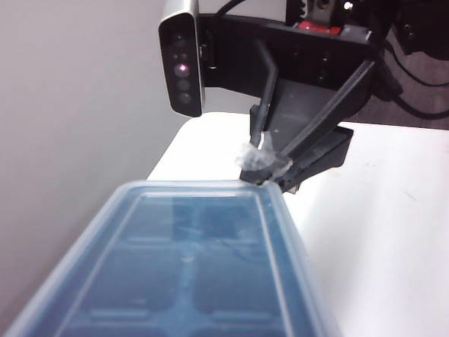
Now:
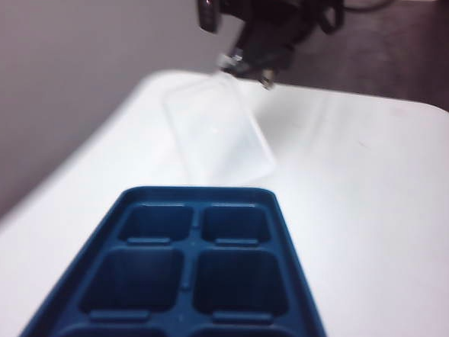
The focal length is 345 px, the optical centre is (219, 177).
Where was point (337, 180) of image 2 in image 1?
[379, 245]
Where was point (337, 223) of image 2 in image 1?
[376, 304]
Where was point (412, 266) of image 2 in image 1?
out of view
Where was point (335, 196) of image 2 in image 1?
[375, 267]
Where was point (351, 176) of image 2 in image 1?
[397, 240]
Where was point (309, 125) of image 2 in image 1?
[351, 171]
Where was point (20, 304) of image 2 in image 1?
out of view
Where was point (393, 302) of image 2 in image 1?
out of view
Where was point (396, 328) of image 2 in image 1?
out of view
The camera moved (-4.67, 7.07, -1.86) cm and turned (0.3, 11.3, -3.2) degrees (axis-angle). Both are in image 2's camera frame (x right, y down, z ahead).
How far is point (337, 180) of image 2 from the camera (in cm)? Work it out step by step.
Same point in image 1: (379, 245)
Lens distortion: small
With the camera's turn undone = (379, 245) rotated by (-0.3, -11.3, 3.2) degrees = (299, 249)
Parallax in y = 249 - 180 = 69 px
Pixels from centre = 249 - 177 = 72 px
Depth = (focal length * move down - pixels from centre * move ahead) / parallax = (345 * 7.07 - 72 * (-1.86)) / 69 = (2439.15 - (-133.92)) / 69 = 2573.07 / 69 = 37.3 cm
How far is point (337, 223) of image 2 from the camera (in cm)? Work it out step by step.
Same point in image 1: (376, 304)
Lens distortion: small
With the camera's turn undone = (376, 304) rotated by (-0.3, -11.3, 3.2) degrees = (293, 304)
Parallax in y = 304 - 223 = 81 px
Pixels from centre = 304 - 177 = 127 px
Depth = (focal length * move down - pixels from centre * move ahead) / parallax = (345 * 7.07 - 127 * (-1.86)) / 81 = (2439.15 - (-236.22)) / 81 = 2675.37 / 81 = 33.0 cm
